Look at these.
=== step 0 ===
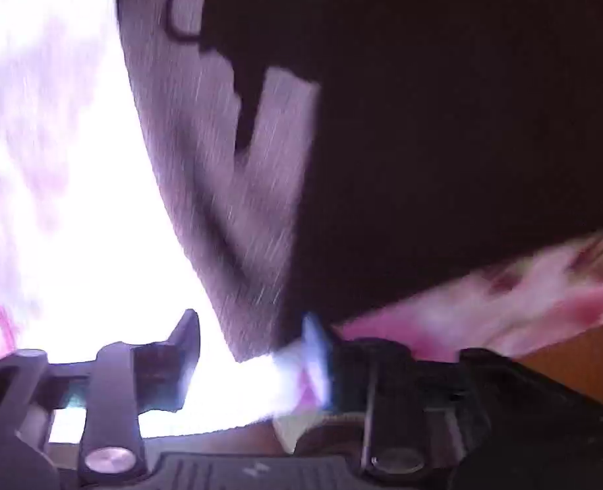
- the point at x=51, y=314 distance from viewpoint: 24.1 cm.
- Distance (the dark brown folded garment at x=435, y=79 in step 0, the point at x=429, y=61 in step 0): 1.1 cm.
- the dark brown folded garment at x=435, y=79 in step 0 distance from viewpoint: 27.2 cm.
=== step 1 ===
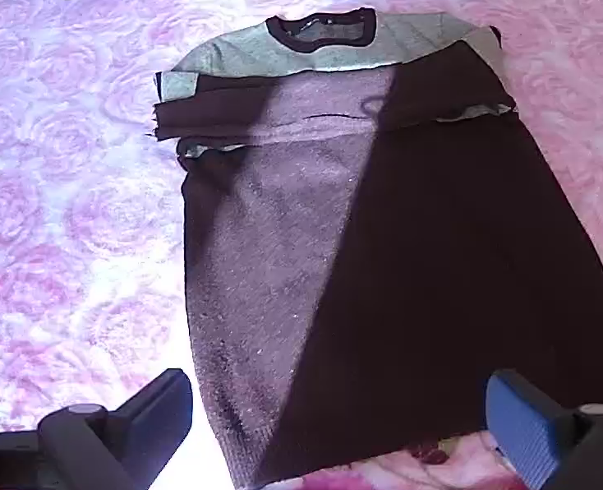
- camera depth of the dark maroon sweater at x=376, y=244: 57.1 cm.
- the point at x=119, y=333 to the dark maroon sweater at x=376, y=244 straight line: 25.2 cm.
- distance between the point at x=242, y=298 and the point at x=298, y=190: 13.2 cm.
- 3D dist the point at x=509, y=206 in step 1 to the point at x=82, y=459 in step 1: 55.5 cm.
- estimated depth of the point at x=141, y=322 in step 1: 55.0 cm.
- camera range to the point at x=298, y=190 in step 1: 61.9 cm.
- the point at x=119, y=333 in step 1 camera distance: 54.4 cm.
